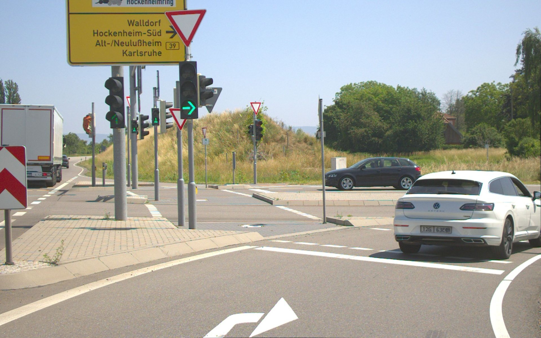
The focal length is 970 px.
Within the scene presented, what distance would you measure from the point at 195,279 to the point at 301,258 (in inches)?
126

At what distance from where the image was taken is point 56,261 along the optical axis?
12.1m

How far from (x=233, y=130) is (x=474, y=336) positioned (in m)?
67.6

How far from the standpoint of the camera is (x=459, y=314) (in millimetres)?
9713

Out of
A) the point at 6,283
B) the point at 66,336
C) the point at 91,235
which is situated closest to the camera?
the point at 66,336

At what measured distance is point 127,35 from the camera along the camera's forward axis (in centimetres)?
2139

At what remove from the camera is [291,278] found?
12595 millimetres

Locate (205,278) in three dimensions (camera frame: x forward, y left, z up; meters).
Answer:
(12.31, 0.80, -1.43)

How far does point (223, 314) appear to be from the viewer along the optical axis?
948 centimetres

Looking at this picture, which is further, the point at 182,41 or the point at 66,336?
the point at 182,41

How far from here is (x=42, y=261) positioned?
39.6 ft

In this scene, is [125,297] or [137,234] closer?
[125,297]

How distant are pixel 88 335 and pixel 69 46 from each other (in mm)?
13860

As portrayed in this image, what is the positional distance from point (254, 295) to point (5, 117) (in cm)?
3684

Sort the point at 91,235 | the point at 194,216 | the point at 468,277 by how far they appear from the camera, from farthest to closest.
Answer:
1. the point at 194,216
2. the point at 91,235
3. the point at 468,277

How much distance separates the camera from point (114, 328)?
864 cm

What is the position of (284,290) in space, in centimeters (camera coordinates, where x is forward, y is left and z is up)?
(1130, -18, -146)

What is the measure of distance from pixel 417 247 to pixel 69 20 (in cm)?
992

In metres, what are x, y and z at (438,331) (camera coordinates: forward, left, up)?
(8.63, -1.51, -1.47)

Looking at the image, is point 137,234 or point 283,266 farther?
point 137,234

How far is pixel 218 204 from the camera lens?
103ft

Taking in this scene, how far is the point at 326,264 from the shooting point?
14.4m

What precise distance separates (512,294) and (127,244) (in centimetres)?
645
